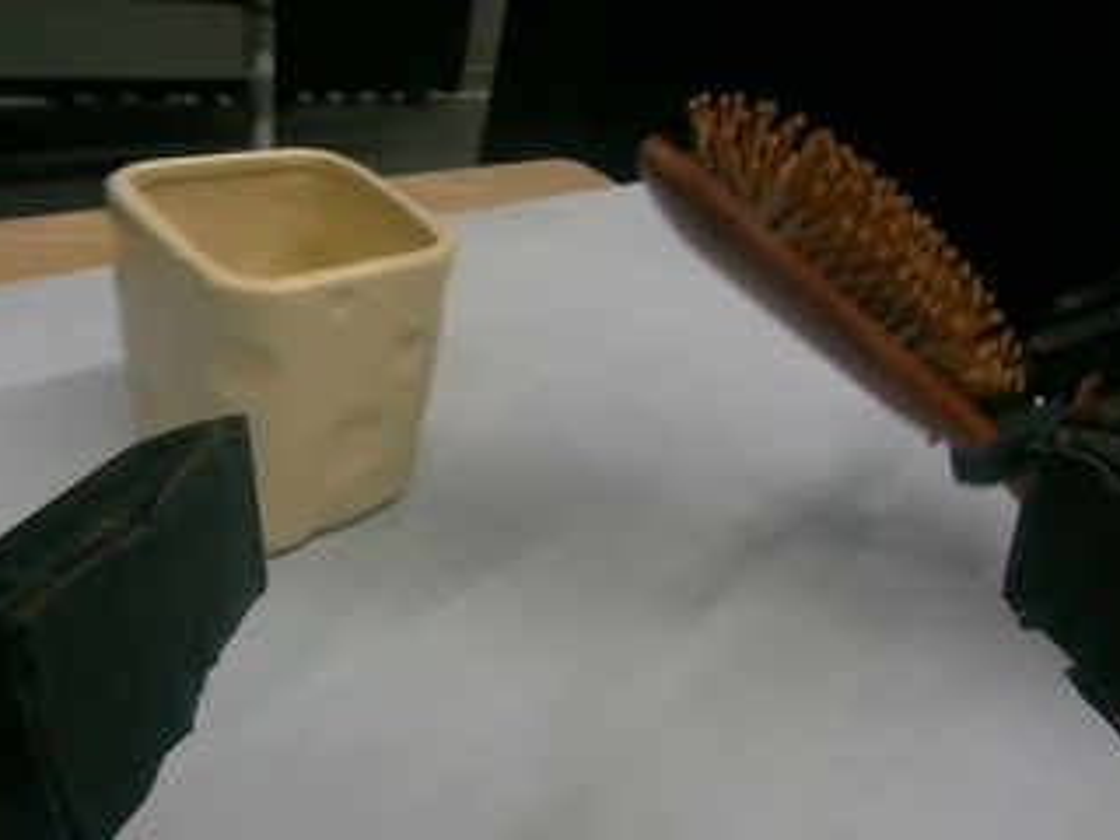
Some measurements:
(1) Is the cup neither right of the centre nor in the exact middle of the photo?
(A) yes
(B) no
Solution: A
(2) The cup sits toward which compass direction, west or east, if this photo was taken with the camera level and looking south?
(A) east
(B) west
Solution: A
